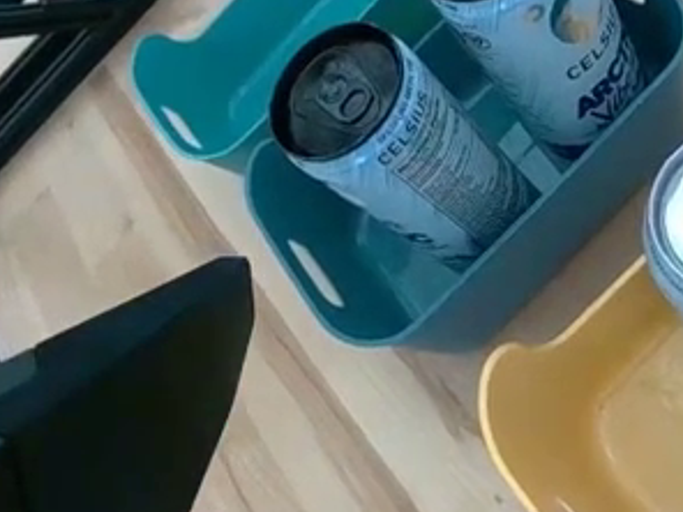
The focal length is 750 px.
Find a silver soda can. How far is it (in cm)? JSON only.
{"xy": [374, 130], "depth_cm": 24.3}
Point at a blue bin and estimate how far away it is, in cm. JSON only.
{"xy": [386, 298], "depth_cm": 38.9}
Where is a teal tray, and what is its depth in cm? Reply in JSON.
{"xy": [206, 77], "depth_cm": 50.6}
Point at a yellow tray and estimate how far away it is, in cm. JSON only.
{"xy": [668, 469], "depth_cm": 30.1}
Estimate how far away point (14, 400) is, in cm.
6.4
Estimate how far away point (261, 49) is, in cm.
52.0
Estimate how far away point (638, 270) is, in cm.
28.9
